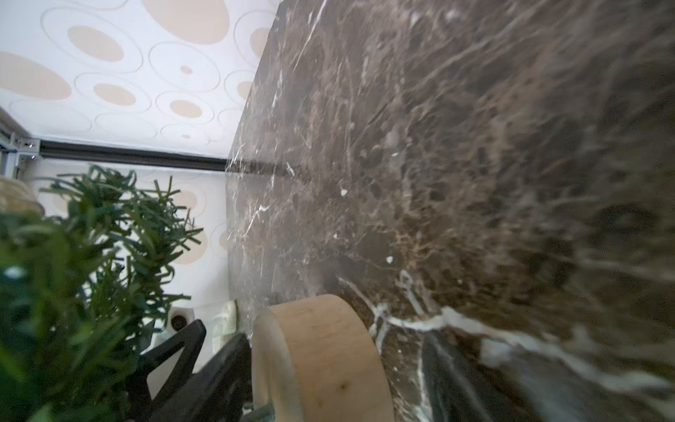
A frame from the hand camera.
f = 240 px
<question>depth from camera for the spot at (569, 139)
Measure in meters. Reply in plain English.</question>
<answer>The camera is separated from the spot at (569, 139) by 0.067m.</answer>
<question>quick check: the spot at (136, 168) or the spot at (545, 22) closer to cam? Reply in plain English.</question>
<answer>Of the spot at (545, 22) and the spot at (136, 168), the one nearer the lens is the spot at (545, 22).</answer>
<question>I'm trying to figure out how much farther back the spot at (309, 48) is than the spot at (333, 167). Any idea (meters)? Reply in plain English.</question>
<answer>The distance from the camera to the spot at (309, 48) exceeds that to the spot at (333, 167) by 0.035m.</answer>
<question>Could you figure out which of the spot at (519, 289) and the spot at (266, 50) is farther away? Reply in plain English.</question>
<answer>Given the spot at (519, 289) and the spot at (266, 50), the farther one from the lens is the spot at (266, 50).</answer>
<question>Not the pixel distance, the real one: how far is the spot at (519, 289) from the spot at (545, 22) (meters)? Reply in plain English.</question>
<answer>A string stretched from the spot at (519, 289) to the spot at (545, 22) would measure 0.077m.</answer>
<question>What's the as-the-crow-flies distance from the spot at (136, 168) to the spot at (309, 48) (meters)? Reply in plain English.</question>
<answer>The 3D distance between the spot at (136, 168) and the spot at (309, 48) comes to 0.659m.</answer>
